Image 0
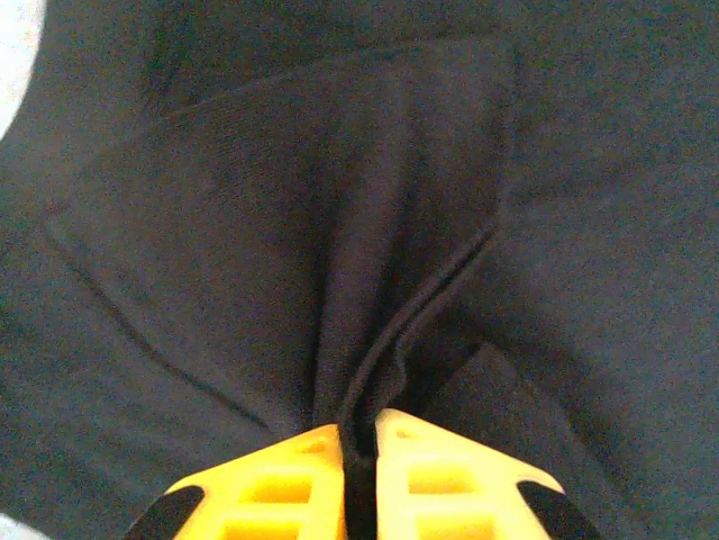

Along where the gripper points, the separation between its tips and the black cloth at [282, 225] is 6 cm.
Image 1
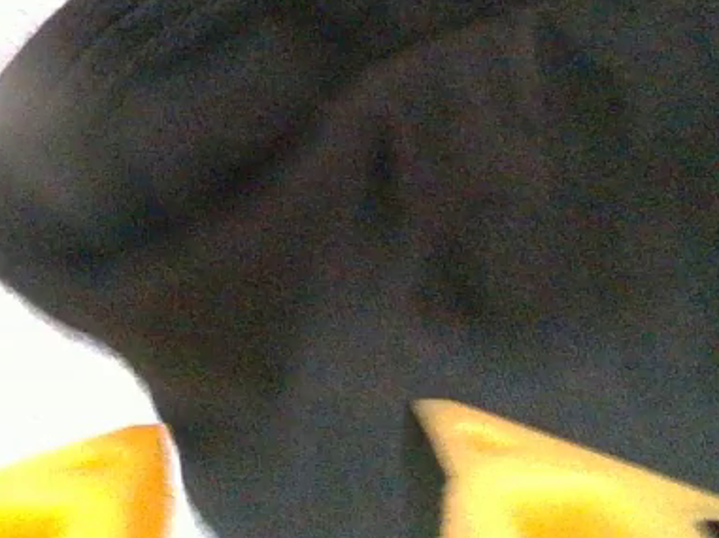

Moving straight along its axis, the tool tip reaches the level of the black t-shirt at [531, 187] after 3 cm.
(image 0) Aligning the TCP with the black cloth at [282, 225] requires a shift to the left.
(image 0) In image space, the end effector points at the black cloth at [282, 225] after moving up.
